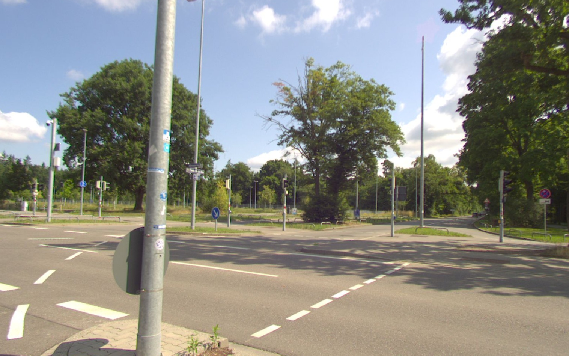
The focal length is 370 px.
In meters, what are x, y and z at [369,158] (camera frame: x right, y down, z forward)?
(6.85, -1.50, 29.87)

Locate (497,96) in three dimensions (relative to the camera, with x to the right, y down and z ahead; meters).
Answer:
(22.25, -8.24, 38.96)

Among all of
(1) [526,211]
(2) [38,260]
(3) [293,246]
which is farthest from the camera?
(1) [526,211]

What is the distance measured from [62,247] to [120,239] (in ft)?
9.91

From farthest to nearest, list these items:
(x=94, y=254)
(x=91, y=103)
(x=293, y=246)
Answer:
1. (x=91, y=103)
2. (x=293, y=246)
3. (x=94, y=254)

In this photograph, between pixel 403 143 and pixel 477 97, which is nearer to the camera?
pixel 403 143

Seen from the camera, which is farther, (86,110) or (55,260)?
(86,110)

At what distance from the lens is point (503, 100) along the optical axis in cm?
3806

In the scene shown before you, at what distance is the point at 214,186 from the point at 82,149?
1747 centimetres

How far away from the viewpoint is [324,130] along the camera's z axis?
3181cm

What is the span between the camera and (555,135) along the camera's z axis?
35165mm

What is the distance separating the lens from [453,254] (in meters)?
12.1

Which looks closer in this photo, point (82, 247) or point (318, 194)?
point (82, 247)

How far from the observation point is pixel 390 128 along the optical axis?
2926cm

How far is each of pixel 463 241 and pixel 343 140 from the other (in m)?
14.0

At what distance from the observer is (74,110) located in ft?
157

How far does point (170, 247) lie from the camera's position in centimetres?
1257

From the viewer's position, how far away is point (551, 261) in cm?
1071

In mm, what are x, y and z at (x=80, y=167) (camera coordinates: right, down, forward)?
(-24038, -1234, 44536)

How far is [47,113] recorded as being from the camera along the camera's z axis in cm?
4919

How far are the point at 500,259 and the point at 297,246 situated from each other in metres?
6.74

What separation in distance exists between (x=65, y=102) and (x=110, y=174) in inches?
447

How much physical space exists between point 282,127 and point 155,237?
784 inches
